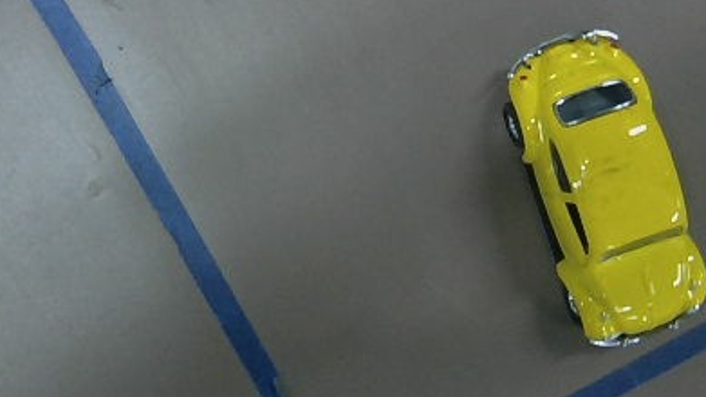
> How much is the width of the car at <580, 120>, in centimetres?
4.6 cm
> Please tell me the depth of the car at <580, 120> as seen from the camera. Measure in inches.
10.8 in
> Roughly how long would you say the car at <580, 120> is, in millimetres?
102 mm
